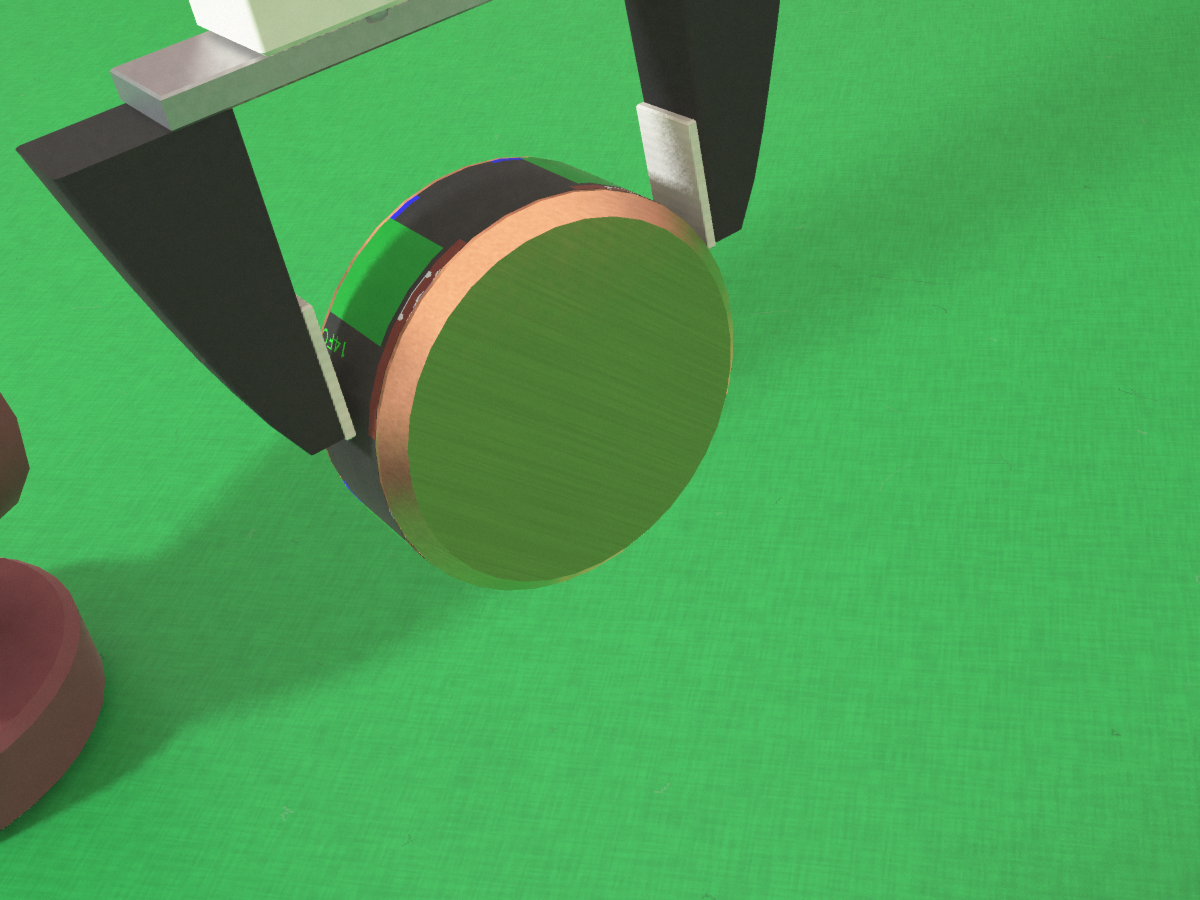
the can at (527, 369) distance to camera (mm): 284
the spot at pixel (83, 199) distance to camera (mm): 230
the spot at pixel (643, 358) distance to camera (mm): 301
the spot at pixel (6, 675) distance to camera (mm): 513
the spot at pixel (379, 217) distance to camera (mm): 830
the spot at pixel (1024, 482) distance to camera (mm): 576
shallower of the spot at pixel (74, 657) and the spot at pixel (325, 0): spot at pixel (325, 0)
